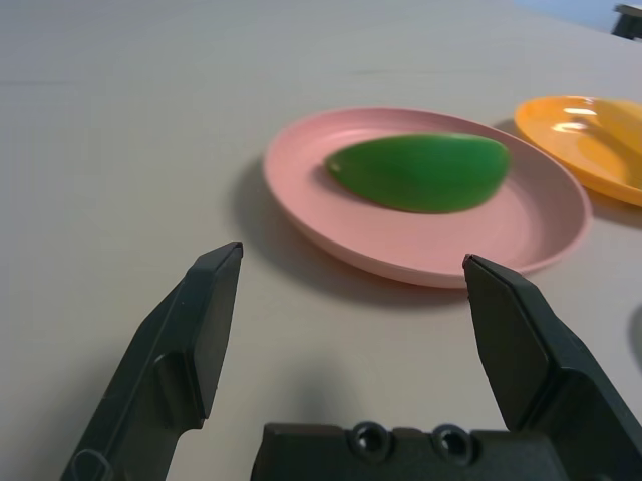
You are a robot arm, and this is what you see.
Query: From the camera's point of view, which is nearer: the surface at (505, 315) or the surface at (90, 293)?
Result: It's the surface at (505, 315).
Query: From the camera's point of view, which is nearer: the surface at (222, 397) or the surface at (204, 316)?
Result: It's the surface at (204, 316).
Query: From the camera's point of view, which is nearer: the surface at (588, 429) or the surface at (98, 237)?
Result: It's the surface at (588, 429).
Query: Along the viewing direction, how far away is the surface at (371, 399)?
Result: Estimated at 6.1 inches.
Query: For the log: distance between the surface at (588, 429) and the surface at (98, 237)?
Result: I get 9.4 inches.
